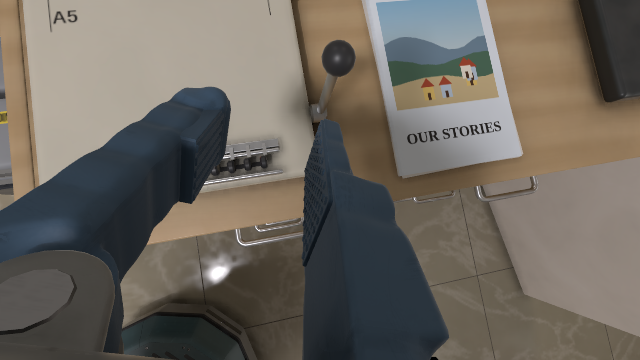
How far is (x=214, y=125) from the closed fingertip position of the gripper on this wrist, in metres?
0.053

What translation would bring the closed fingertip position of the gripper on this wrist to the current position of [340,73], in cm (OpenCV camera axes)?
(1.7, -4.8, 2.6)

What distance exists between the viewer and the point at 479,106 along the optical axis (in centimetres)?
30.9

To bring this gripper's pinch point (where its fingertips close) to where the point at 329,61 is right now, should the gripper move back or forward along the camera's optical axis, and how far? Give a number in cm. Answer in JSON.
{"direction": "forward", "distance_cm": 2.1}

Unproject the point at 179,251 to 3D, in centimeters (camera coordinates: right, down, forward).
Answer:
(-51.9, 26.4, 100.3)

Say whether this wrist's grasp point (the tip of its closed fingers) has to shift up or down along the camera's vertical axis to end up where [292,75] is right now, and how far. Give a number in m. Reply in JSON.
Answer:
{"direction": "up", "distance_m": 0.083}

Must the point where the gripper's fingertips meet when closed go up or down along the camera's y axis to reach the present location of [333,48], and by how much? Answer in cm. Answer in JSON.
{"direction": "up", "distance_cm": 6.0}

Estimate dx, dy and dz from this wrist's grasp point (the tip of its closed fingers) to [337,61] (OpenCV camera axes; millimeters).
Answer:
(15, -53, 19)

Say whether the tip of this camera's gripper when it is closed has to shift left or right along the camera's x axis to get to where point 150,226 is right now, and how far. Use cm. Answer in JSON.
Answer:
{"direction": "left", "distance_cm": 4.6}

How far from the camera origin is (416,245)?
43.82 inches

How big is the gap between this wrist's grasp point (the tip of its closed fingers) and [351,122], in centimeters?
16.0

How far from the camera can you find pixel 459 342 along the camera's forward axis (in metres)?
1.095

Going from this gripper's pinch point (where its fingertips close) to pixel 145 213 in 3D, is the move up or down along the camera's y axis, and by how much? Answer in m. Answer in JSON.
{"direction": "down", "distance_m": 0.028}

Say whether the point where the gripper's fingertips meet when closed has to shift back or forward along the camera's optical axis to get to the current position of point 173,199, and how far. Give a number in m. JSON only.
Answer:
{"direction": "back", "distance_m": 0.049}

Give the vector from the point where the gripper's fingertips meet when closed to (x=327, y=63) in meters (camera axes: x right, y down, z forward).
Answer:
(0.009, -0.053, 0.023)

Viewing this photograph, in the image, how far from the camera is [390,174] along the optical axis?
29.2 centimetres

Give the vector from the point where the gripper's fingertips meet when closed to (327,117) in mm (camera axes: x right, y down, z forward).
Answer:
(13, -48, 146)

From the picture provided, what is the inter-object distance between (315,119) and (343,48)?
0.350 ft
